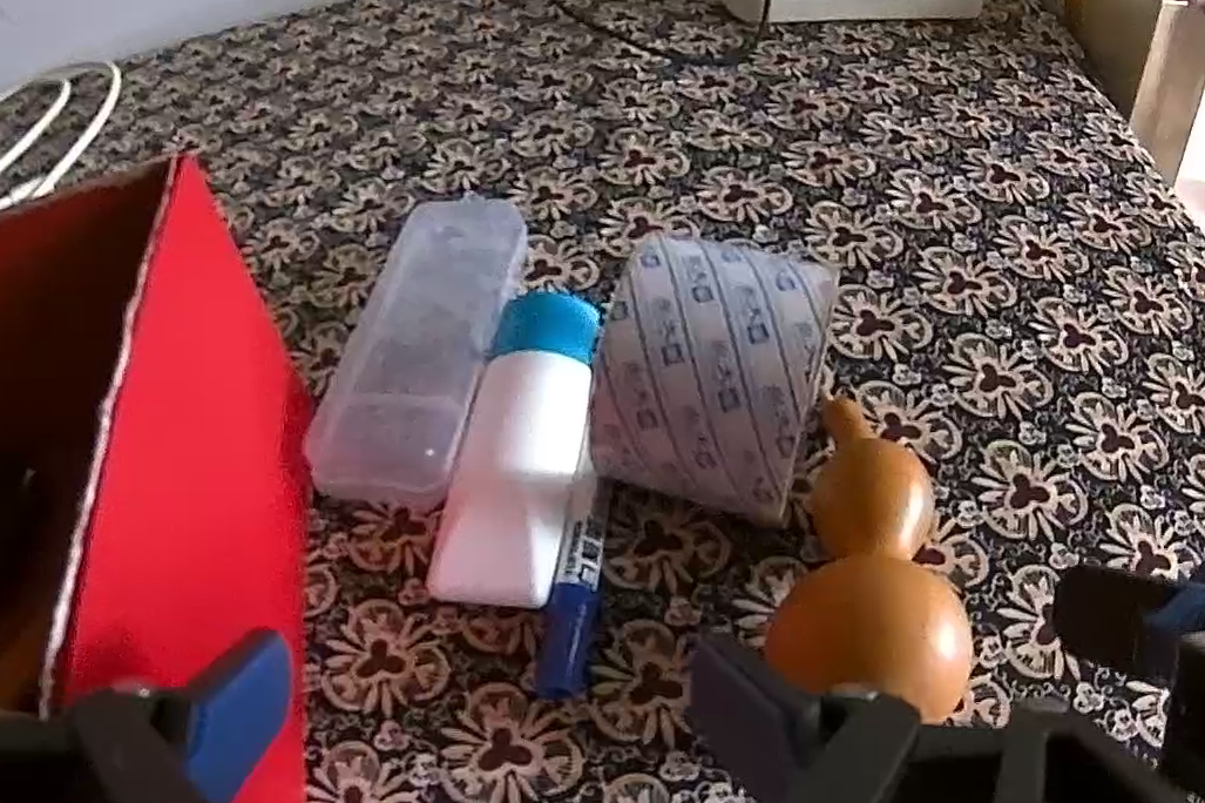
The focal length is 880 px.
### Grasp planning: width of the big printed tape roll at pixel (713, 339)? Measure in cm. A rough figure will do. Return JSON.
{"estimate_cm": 6}

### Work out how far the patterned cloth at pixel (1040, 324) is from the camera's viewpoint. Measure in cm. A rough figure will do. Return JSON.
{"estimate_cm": 30}

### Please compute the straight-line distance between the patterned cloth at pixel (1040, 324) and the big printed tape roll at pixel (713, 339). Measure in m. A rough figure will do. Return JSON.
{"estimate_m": 0.18}

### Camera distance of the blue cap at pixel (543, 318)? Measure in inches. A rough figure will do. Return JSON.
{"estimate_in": 12}

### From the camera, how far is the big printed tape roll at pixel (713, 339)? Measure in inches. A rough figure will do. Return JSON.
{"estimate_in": 9}

